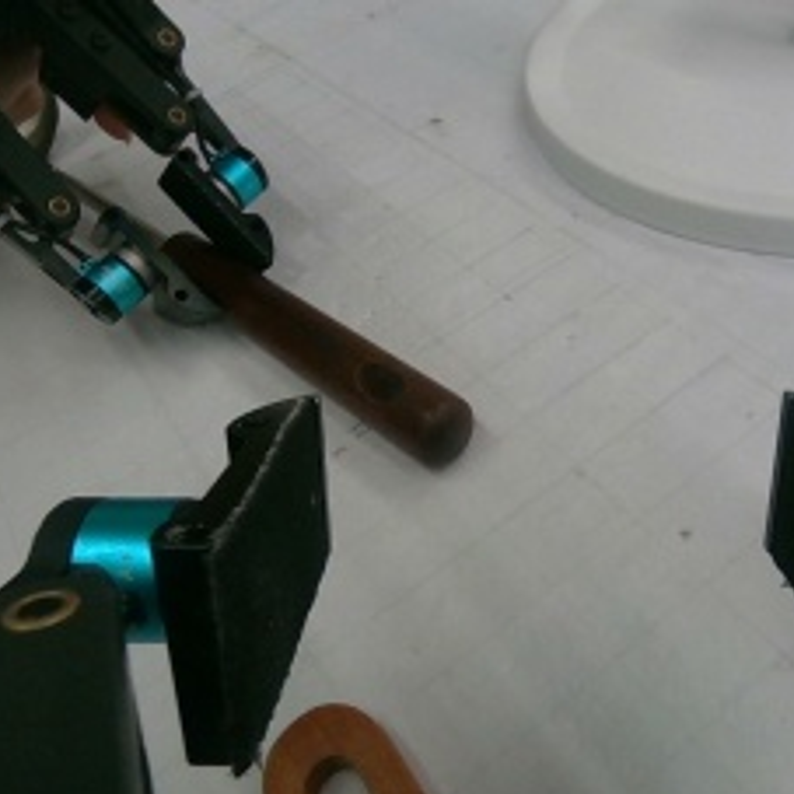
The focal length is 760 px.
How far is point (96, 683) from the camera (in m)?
0.06
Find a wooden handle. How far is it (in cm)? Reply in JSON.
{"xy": [376, 386], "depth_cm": 18.6}
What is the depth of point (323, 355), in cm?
19.7
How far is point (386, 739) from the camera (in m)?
0.14
